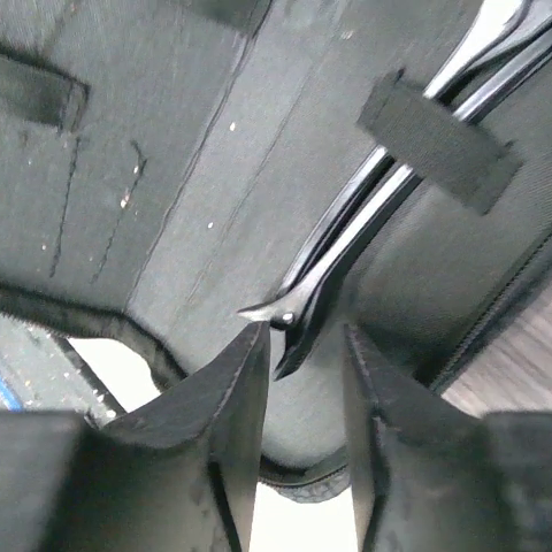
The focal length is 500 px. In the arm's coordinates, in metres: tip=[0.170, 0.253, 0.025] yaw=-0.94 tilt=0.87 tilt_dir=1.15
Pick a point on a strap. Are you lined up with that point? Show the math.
Strap: at (8, 85)
Spot straight below the gripper: (315, 328)
Error right in the picture ≈ -0.072 m
Error up in the picture ≈ 0.071 m
Picture right, in the arm's axes = (cos(yaw), sin(yaw)) = (cos(-0.94), sin(-0.94)) = (0.590, -0.808)
Picture up, in the arm's axes = (-sin(yaw), cos(yaw)) = (0.808, 0.590)
Move = error right · picture right + error up · picture up = -0.072 · (0.590, -0.808) + 0.071 · (0.808, 0.590) = (0.015, 0.100) m
Goal = tip + move = (0.170, 0.253) + (0.015, 0.100) = (0.185, 0.353) m
Distance to move = √(0.015² + 0.100²) = 0.101 m
Lined up (within 0.02 m)? 0.101 ≥ 0.02, so no
